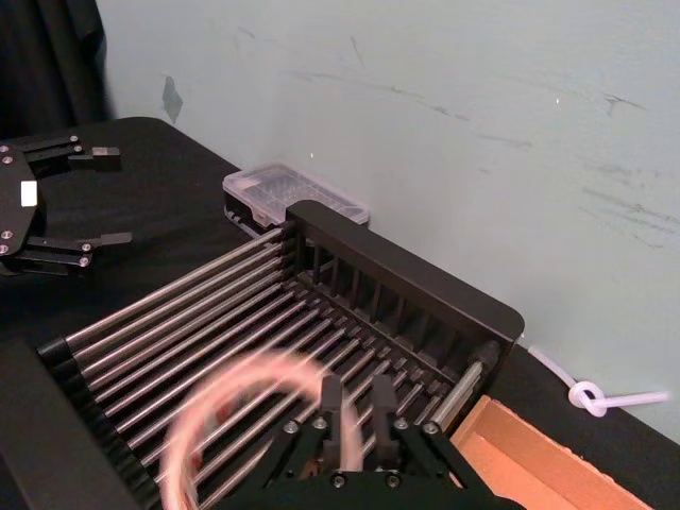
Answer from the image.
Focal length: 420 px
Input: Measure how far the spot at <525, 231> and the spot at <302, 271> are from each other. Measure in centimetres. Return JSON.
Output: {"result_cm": 20.0}
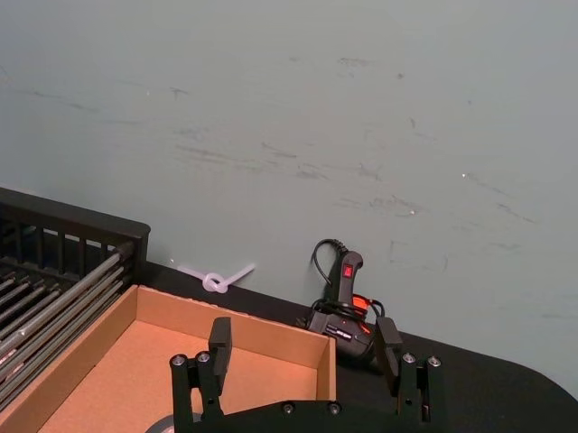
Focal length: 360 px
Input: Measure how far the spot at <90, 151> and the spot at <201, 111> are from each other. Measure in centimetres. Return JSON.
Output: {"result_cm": 15.2}
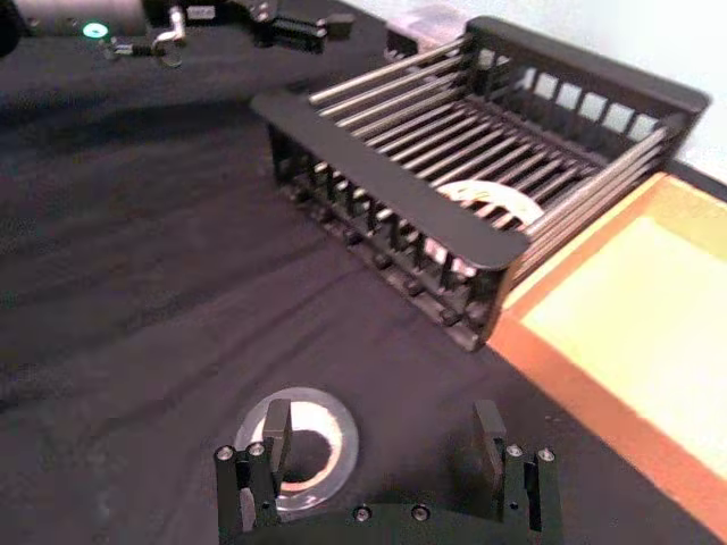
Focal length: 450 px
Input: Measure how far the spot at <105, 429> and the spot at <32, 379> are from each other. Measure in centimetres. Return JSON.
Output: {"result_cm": 6.3}
